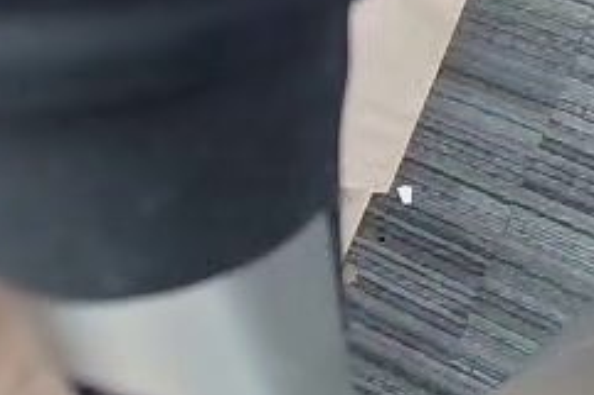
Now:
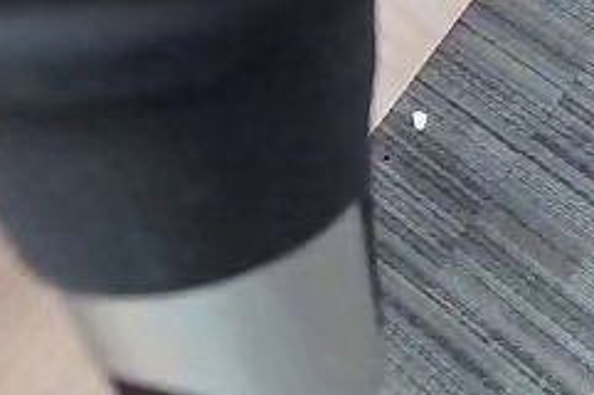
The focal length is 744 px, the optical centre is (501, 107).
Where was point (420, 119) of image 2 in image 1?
[405, 192]
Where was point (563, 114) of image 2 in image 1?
[545, 156]
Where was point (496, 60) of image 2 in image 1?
[469, 117]
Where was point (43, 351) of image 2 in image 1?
out of view
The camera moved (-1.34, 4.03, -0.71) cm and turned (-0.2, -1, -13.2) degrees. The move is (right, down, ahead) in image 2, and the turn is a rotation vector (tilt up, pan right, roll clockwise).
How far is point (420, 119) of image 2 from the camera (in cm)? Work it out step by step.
Same point in image 1: (405, 192)
Lens distortion: small
Without the rotation = (405, 192) rotated by (0.2, 1, 13.2) degrees = (402, 167)
Disparity in y = 167 - 119 = 48 px
Pixels from centre = 167 - 107 = 60 px
Depth = (focal length * move down - pixels from centre * move ahead) / disparity = (744 * 4.03 - 60 * (-0.71)) / 48 = (2998.32 - (-42.6)) / 48 = 3040.92 / 48 = 63.4 cm
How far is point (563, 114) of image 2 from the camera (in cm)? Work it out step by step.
Same point in image 1: (545, 156)
Lens distortion: small
Without the rotation = (545, 156) rotated by (0.2, 1, 13.2) degrees = (546, 164)
Disparity in y = 164 - 114 = 50 px
Pixels from centre = 164 - 107 = 57 px
Depth = (focal length * move down - pixels from centre * move ahead) / disparity = (744 * 4.03 - 57 * (-0.71)) / 50 = (2998.32 - (-40.47)) / 50 = 3038.79 / 50 = 60.8 cm
